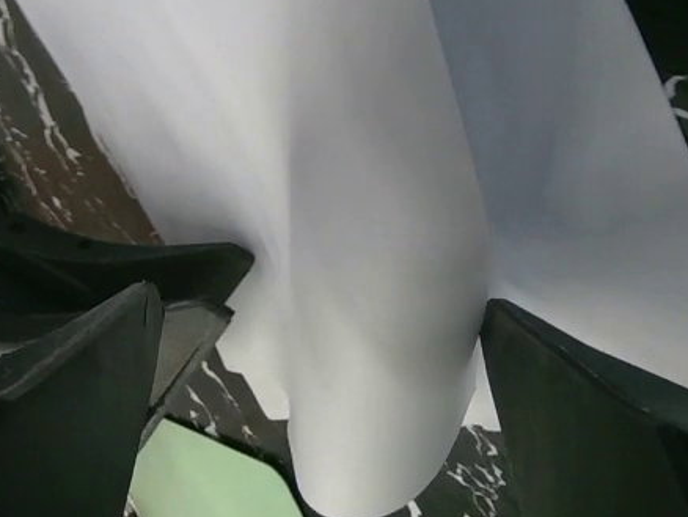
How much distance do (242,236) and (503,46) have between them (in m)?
0.134

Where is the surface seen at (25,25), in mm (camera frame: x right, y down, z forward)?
(-149, -109, 277)

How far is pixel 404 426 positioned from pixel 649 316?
0.067 m

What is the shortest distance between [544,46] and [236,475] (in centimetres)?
30.0

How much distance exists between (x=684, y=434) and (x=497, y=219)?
3.65 inches

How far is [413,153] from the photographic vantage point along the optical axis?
0.151 meters

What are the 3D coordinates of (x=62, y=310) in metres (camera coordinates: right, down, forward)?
(-0.119, 0.022, 0.256)

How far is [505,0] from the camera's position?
0.129 metres

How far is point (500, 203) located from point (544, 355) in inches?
2.17

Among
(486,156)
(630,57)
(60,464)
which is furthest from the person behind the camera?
(486,156)

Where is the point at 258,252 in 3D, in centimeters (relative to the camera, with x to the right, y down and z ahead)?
(-3.3, -0.3, 23.5)

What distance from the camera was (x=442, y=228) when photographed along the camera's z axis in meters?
0.150

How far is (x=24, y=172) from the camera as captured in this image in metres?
0.364

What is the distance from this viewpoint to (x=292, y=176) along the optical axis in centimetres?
18.9

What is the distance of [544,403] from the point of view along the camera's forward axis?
108 mm

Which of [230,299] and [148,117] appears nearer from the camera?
[148,117]

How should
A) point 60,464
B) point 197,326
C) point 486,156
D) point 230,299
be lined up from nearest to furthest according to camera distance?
1. point 60,464
2. point 486,156
3. point 197,326
4. point 230,299

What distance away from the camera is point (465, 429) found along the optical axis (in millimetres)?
205

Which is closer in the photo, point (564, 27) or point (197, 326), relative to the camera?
point (564, 27)

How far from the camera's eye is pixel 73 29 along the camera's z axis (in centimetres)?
25.0

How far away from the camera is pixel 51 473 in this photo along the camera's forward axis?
89 mm

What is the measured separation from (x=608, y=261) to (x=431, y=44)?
6.5cm

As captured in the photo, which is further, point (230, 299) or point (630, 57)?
point (230, 299)
